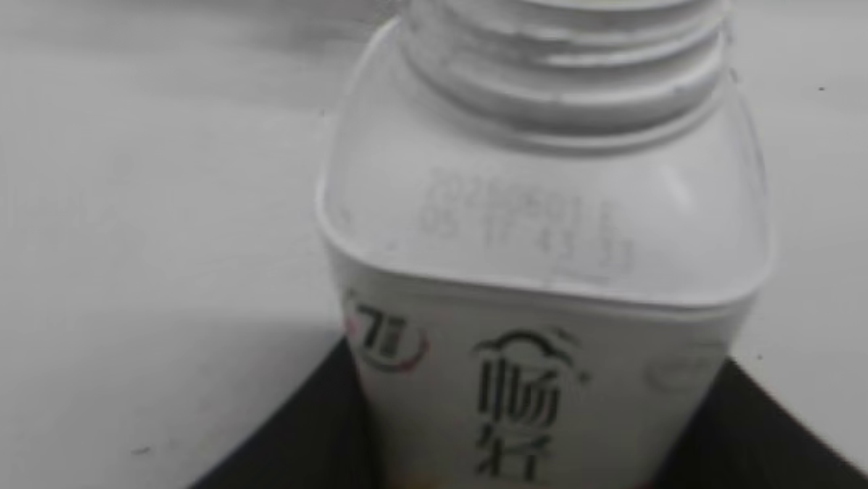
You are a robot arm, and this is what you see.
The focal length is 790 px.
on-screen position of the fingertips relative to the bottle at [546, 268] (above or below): Below.
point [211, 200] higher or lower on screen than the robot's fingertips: Higher.
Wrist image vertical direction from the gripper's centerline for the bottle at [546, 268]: Up.
